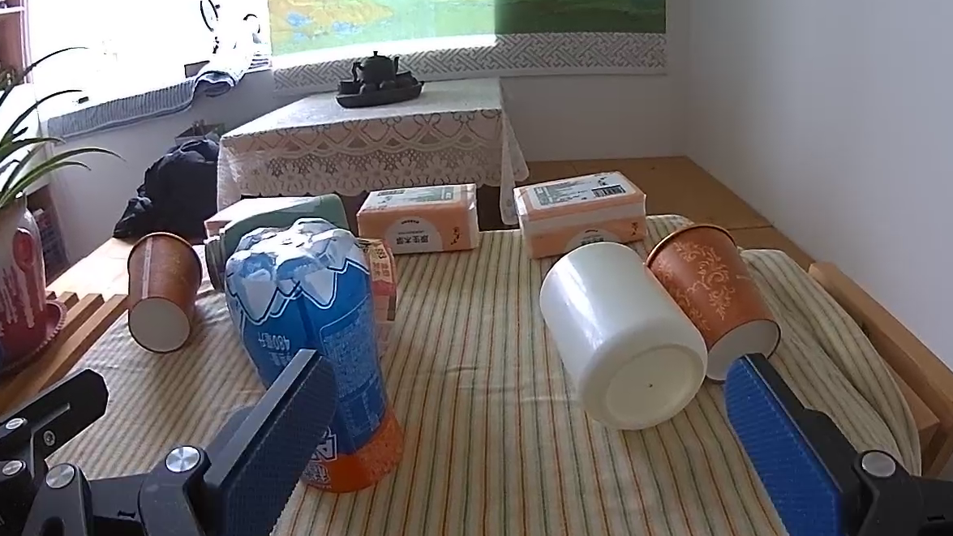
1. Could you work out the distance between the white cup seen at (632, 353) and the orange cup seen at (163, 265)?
~13.9 inches
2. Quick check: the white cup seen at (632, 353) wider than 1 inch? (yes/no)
yes
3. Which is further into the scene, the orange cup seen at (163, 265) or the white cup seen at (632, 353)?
the orange cup
